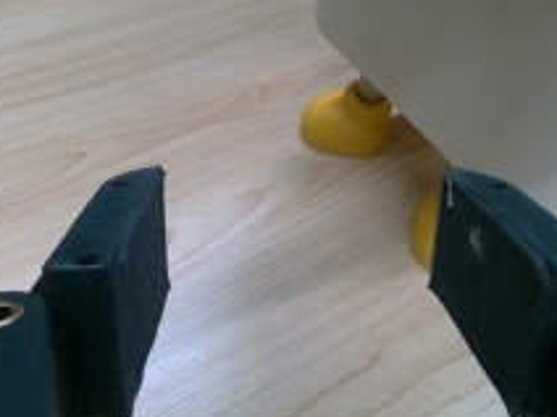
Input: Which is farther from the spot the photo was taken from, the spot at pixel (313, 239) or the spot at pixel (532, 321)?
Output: The spot at pixel (313, 239).
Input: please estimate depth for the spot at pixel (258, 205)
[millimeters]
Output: 273 mm.
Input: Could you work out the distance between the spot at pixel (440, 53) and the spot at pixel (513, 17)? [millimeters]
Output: 32 mm.
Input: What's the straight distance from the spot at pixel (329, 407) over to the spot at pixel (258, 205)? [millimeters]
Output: 97 mm.
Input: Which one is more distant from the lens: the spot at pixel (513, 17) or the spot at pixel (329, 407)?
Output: The spot at pixel (329, 407).
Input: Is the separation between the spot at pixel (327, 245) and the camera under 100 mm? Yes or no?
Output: No.
